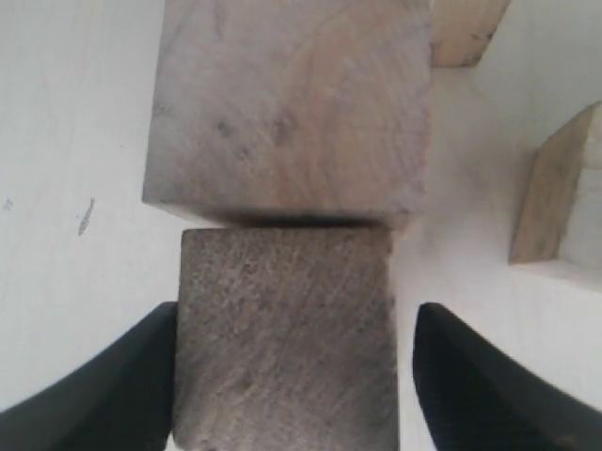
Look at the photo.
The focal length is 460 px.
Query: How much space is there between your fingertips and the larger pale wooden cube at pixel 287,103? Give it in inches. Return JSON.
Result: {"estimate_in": 2.3}
